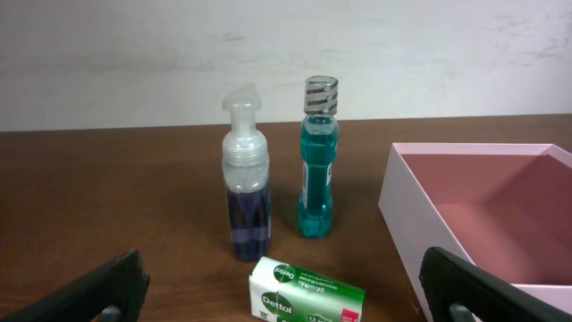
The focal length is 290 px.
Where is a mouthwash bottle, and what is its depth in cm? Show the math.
Pixel: (318, 129)
Edges: (302, 156), (335, 157)
Size in pixels = √((335 − 302)² + (157 − 156)²) = 33 px
Actual size ≈ 3.3 cm
Depth = focal length × actual size / size in pixels = 290 × 3.3 / 33 = 29.0 cm
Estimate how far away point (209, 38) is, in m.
0.534
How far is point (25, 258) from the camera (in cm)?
30.9
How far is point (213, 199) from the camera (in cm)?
39.9
